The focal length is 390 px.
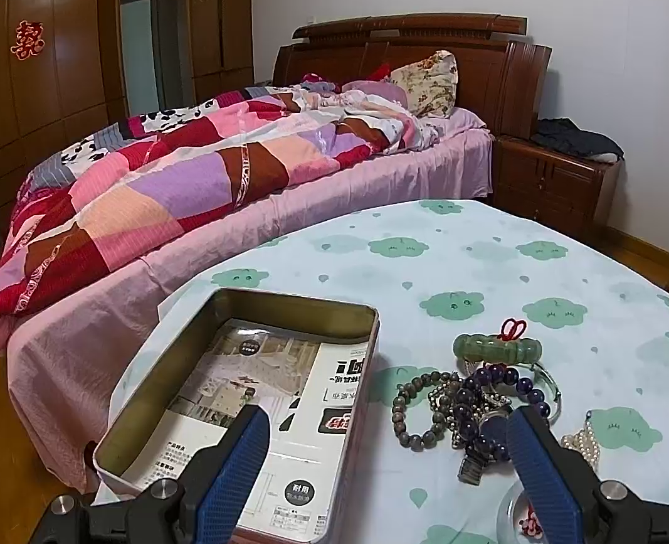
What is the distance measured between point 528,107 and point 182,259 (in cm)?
157.8

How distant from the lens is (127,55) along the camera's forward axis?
302.7 cm

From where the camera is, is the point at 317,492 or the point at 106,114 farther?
the point at 106,114

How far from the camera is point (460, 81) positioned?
1696 millimetres

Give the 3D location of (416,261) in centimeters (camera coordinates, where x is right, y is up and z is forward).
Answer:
(9.4, 1.3, 43.9)

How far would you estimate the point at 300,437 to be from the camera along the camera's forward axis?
0.833 ft

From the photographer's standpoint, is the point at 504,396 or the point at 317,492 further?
the point at 504,396

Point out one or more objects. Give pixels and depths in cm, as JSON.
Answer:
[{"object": "open pink tin box", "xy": [310, 462], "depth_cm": 23.5}]

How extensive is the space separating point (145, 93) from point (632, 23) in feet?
13.242

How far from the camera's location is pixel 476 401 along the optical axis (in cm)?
24.8

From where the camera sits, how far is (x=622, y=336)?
300mm

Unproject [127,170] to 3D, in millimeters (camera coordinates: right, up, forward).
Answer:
(-619, 309, 1002)

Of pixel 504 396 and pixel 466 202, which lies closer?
pixel 504 396

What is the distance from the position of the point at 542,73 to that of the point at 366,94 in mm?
835

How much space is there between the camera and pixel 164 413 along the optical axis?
26.7cm

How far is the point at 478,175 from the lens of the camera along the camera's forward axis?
5.181ft

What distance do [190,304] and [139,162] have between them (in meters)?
0.858

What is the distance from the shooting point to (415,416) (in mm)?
266
